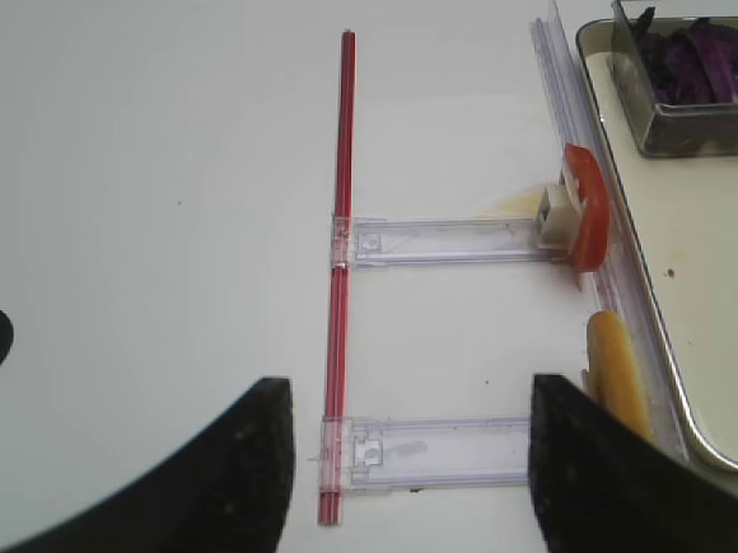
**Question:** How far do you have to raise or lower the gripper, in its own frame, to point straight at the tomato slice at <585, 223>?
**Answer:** 3.2 cm down

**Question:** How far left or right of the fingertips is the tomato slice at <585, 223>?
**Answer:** 10.3 cm right

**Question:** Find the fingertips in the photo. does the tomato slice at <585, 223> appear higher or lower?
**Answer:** higher

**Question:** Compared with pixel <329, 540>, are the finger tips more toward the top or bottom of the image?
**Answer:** top

